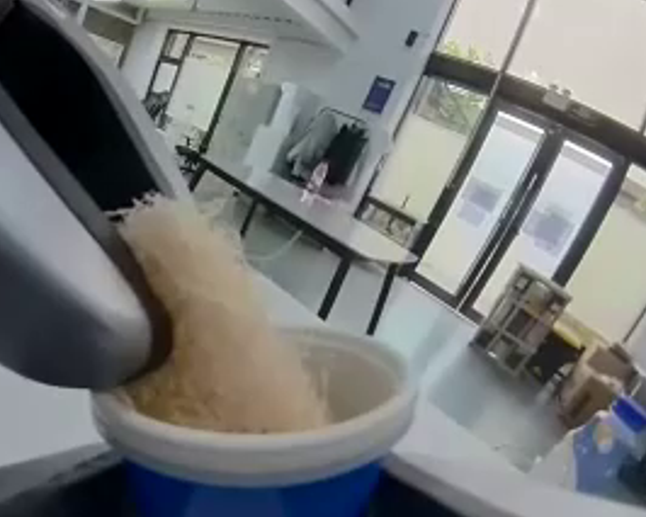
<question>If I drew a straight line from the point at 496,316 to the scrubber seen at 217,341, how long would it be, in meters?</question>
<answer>3.71 meters</answer>
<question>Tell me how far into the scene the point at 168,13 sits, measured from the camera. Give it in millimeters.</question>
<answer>4837 millimeters</answer>
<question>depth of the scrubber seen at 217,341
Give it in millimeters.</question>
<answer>58 millimeters</answer>
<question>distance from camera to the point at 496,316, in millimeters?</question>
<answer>3342 millimeters</answer>
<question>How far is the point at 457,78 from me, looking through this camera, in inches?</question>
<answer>154 inches</answer>
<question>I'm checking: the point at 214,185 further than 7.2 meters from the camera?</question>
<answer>no</answer>
